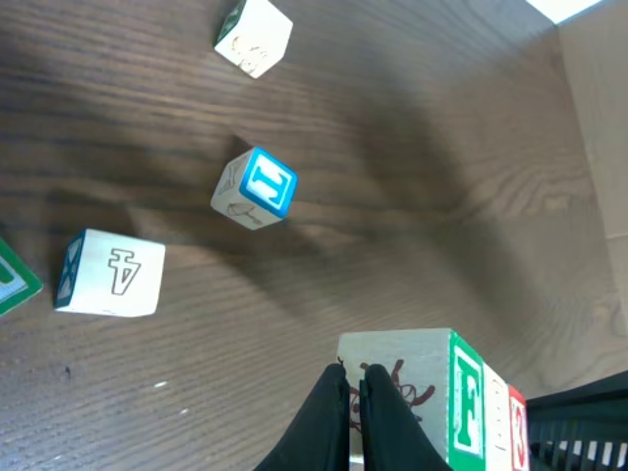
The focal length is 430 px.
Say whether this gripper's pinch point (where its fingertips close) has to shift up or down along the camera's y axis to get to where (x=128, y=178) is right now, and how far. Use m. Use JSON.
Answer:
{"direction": "up", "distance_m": 0.061}

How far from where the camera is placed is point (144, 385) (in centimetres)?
19.9

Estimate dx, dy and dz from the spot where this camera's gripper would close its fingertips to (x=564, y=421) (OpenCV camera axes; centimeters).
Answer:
(8.4, 3.6, 5.4)

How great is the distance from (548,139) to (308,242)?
529 millimetres

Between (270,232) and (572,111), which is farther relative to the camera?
(572,111)

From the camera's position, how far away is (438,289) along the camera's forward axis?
0.359 meters

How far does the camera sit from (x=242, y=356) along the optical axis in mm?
232

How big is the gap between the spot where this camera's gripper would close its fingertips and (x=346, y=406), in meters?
0.018

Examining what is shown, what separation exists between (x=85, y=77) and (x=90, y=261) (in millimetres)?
96

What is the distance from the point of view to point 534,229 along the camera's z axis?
0.521m

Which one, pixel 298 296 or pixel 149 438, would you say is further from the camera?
pixel 298 296

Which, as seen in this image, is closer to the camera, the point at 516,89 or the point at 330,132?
the point at 330,132

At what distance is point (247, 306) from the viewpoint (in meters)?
0.240

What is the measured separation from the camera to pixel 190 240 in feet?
0.741

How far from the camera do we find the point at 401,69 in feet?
1.263

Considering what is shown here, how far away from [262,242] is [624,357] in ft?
2.449

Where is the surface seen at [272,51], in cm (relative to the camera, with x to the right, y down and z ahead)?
(-2.3, -10.6, 24.8)

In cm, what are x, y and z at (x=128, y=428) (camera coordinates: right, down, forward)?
(-8.0, 8.4, 19.2)

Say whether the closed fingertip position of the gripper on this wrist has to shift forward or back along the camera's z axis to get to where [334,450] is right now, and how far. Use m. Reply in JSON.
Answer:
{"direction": "back", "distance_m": 0.033}

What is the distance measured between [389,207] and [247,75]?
0.144 metres

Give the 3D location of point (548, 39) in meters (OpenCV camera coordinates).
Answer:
(0.423, -0.353, 0.722)

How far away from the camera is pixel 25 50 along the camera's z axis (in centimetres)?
19.5

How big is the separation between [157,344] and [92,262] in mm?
58

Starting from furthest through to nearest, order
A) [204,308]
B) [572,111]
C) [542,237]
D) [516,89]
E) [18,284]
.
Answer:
[572,111] > [516,89] > [542,237] > [204,308] > [18,284]

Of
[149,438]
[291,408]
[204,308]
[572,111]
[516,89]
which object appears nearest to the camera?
[149,438]

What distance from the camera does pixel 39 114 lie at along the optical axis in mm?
194

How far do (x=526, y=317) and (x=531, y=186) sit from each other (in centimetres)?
18.4
